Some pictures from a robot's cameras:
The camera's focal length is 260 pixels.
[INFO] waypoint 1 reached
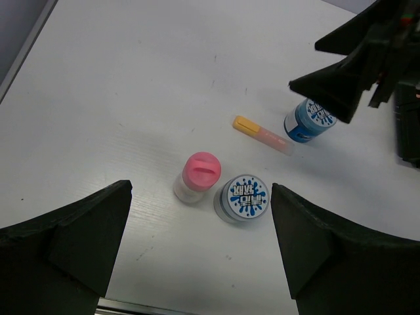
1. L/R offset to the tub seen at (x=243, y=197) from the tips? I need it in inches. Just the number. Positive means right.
2.0
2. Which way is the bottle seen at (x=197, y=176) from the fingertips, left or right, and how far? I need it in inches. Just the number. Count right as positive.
-0.4
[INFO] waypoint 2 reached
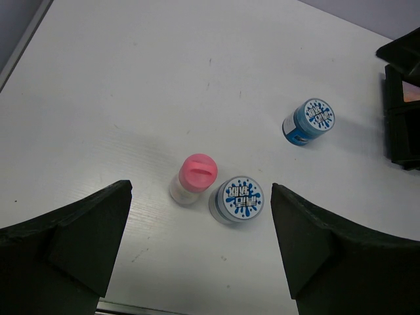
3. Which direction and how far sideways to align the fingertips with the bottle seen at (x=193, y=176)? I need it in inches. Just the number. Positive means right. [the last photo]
-0.5
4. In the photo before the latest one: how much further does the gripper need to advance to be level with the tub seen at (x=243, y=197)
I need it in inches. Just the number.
4.0
